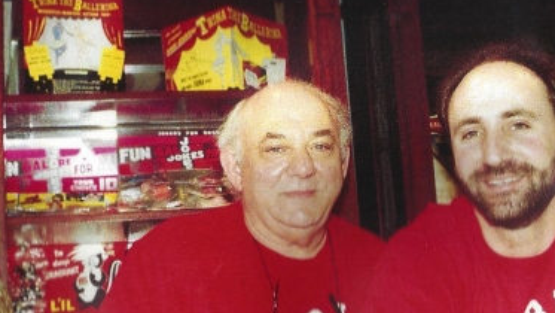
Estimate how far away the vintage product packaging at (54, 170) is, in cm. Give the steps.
Endpoints: (4, 170), (118, 170)
Actual span ≈ 33.5 cm
Span in pixels = 118 - 4 = 114 px
Focal length ≈ 750 px
Distance from the camera = focal length × actual span / span in pixels = 750 × 33.5 / 114 = 220.4 cm
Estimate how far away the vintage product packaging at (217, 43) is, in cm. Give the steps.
Endpoints: (162, 48), (287, 48)
Actual span ≈ 36.9 cm
Span in pixels = 287 - 162 = 125 px
Distance from the camera = focal length × actual span / span in pixels = 750 × 36.9 / 125 = 221.4 cm
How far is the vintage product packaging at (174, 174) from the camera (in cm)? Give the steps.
Endpoints: (118, 195), (231, 195)
Actual span ≈ 33.4 cm
Span in pixels = 231 - 118 = 113 px
Distance from the camera = focal length × actual span / span in pixels = 750 × 33.4 / 113 = 221.7 cm
